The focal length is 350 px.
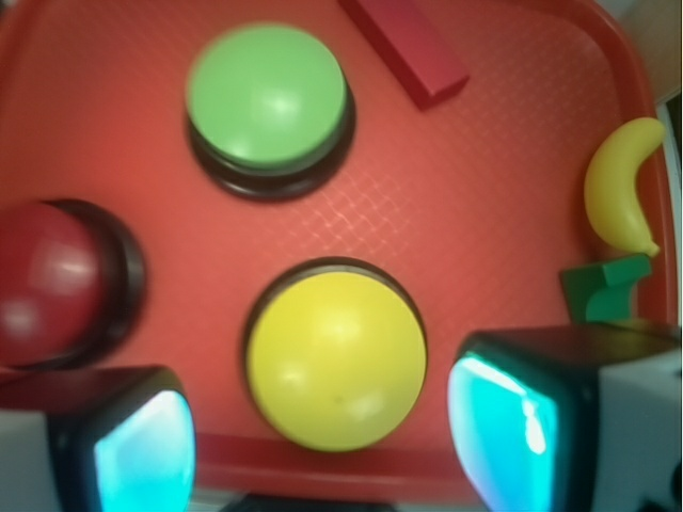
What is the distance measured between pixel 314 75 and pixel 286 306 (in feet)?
0.34

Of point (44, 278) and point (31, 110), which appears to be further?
point (31, 110)

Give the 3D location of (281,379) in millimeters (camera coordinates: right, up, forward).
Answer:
(-17, -45, 135)

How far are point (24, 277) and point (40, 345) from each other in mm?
28

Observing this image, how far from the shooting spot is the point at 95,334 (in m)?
0.15

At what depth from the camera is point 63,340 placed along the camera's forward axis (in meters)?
0.14

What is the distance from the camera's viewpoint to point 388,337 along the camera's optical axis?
0.14 meters

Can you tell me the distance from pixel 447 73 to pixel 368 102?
0.142 feet

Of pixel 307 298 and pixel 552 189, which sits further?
pixel 552 189

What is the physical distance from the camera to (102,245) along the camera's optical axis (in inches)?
5.79

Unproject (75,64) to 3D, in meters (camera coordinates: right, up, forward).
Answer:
(-0.139, 0.110, 0.181)

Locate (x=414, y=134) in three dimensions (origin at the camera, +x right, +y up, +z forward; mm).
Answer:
(48, 68, 187)

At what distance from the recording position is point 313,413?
5.22 inches

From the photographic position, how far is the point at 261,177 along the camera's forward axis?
160 mm

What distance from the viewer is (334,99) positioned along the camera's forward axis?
15.6cm

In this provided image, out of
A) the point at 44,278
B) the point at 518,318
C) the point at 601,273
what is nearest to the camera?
the point at 44,278

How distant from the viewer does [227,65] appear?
15.2cm

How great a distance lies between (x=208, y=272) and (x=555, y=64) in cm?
23.7

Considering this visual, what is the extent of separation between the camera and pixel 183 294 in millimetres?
168

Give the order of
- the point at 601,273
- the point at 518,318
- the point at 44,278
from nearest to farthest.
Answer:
1. the point at 44,278
2. the point at 601,273
3. the point at 518,318

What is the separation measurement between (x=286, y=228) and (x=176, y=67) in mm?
108

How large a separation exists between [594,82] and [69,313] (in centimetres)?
31.1
